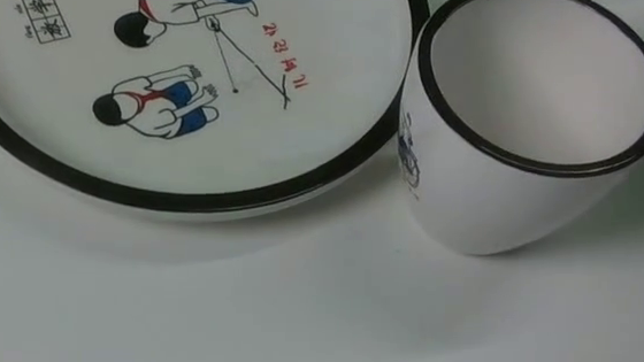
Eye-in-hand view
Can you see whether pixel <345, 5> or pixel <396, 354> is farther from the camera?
Pixel <345, 5>
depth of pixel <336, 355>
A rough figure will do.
0.35 meters
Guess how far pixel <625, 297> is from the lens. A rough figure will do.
0.39 meters
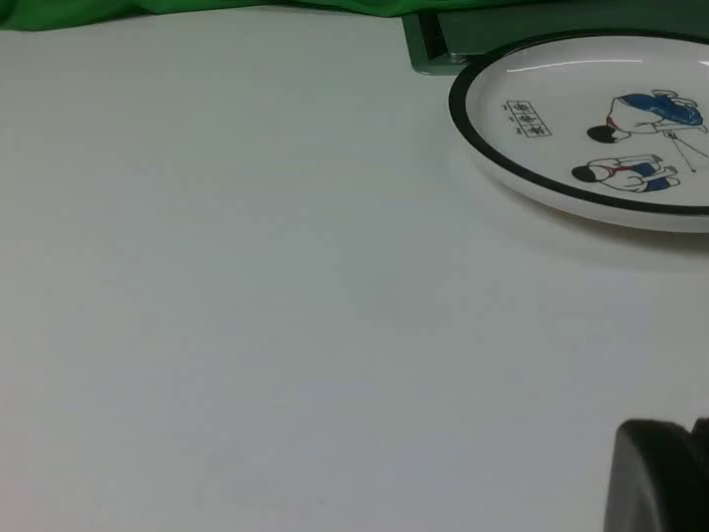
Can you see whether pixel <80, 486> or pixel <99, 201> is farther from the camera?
Pixel <99, 201>
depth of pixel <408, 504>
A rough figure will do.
0.27 meters
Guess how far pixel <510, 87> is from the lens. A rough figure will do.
0.48 meters
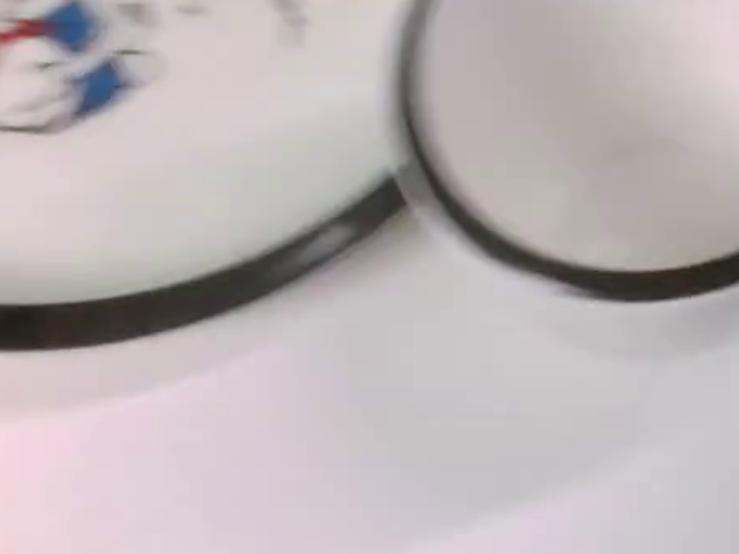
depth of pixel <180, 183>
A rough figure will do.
0.28 meters
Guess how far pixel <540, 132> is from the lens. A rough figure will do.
0.25 meters
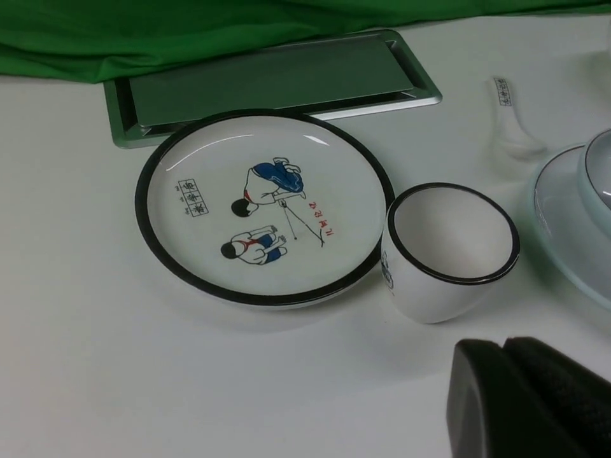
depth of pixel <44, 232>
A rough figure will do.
0.40 meters
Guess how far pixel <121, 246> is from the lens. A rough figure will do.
0.40 meters
